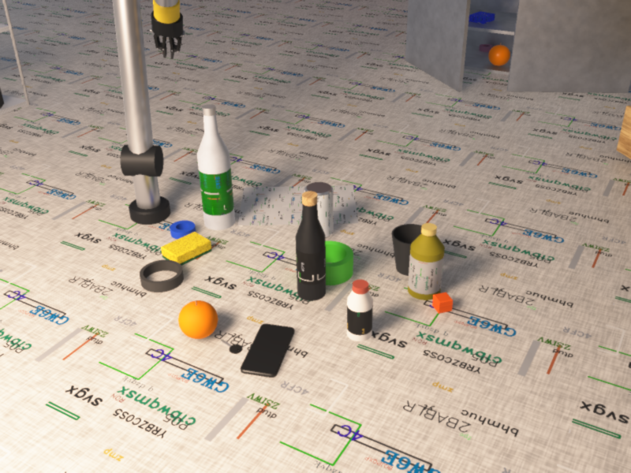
1. Give the depth of the phone at 267,351 relative to the camera. Round it.
around 129cm
2. Give the depth of the spot at pixel 220,199 relative to the camera. Round it.
around 165cm
3. Give the depth of the bottle at 426,264 relative to the camera. Round it.
around 139cm
4. Give the depth of the spot at pixel 47,161 relative to the camera. Round it.
around 206cm
5. Give the depth of the spot at pixel 52,196 relative to the camera. Round it.
around 186cm
6. Give the depth of the spot at pixel 500,169 relative to the camera. Round it.
around 197cm
7. is the spot at pixel 341,243 behind the spot at pixel 28,377 depth-wise
Write 1 for yes and 0 for no.
1
8. If I'm looking through this camera, how far away is the spot at pixel 199,351? Round it.
around 130cm
